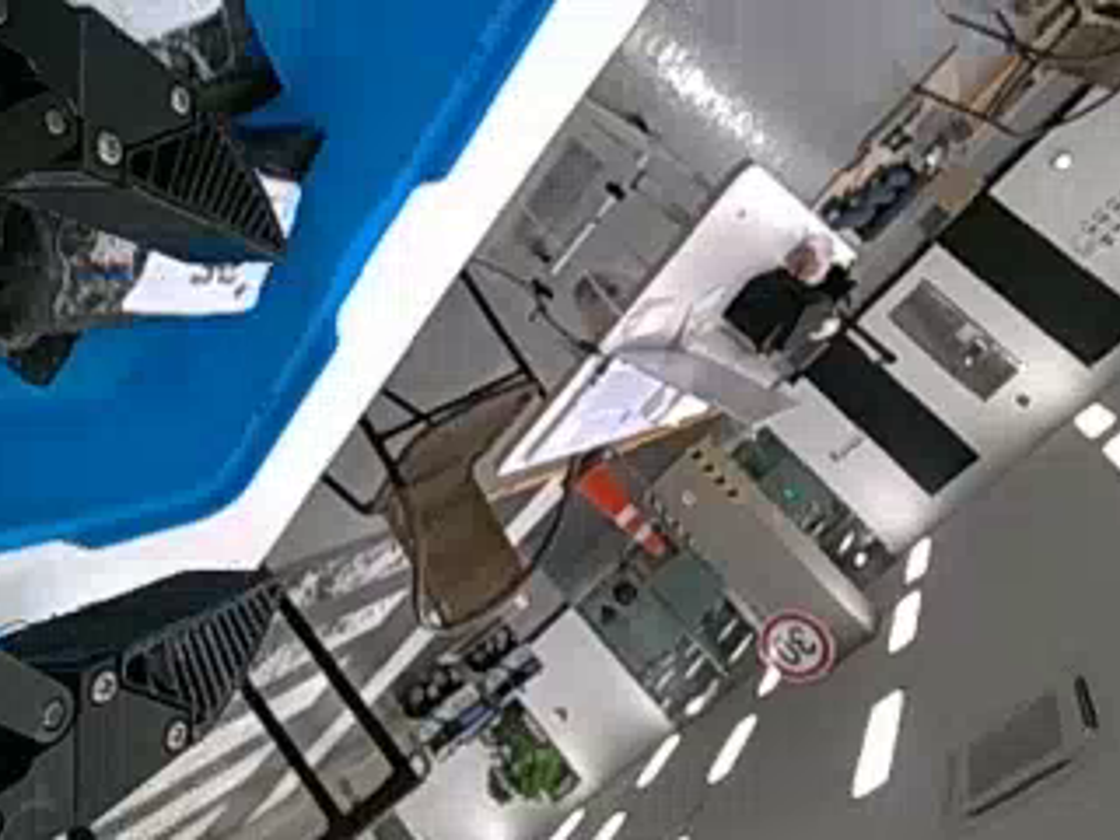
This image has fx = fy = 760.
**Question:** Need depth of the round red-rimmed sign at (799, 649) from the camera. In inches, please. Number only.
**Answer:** 185.3

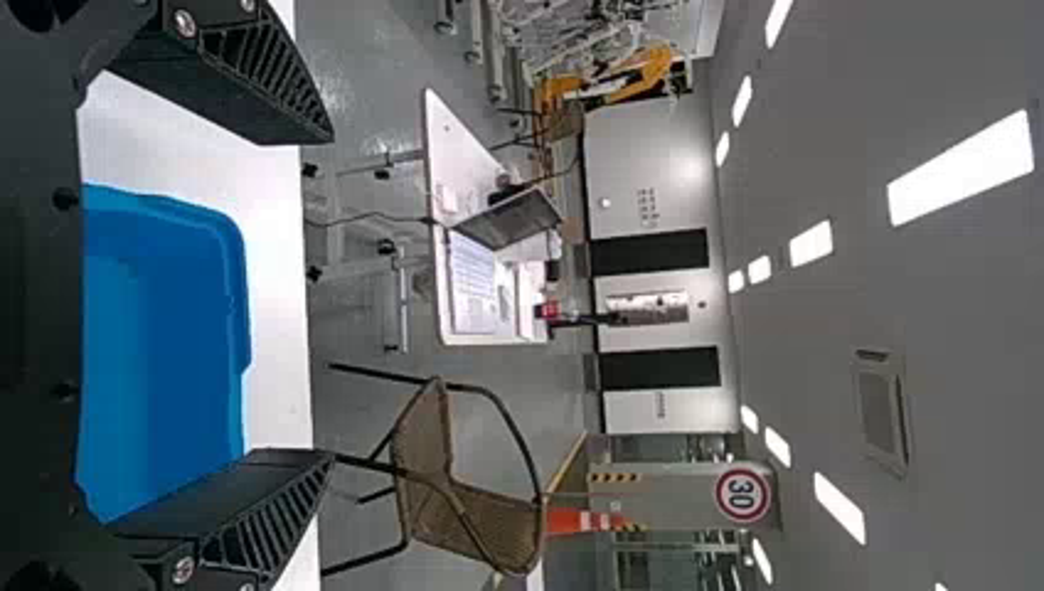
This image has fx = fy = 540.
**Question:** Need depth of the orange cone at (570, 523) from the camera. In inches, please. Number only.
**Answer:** 179.1

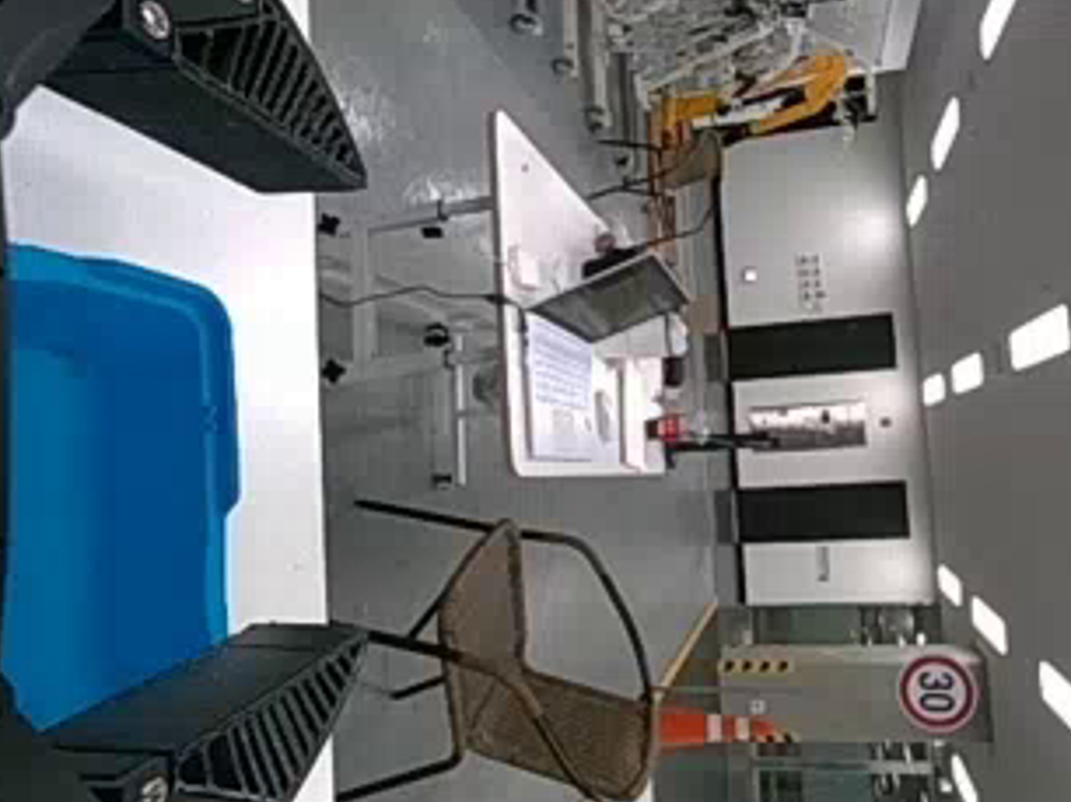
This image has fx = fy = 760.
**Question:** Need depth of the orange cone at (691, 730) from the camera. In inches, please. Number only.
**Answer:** 178.7

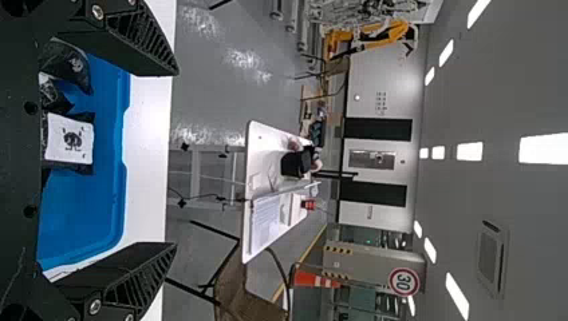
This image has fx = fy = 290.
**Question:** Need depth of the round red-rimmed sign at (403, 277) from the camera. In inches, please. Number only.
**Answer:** 175.3

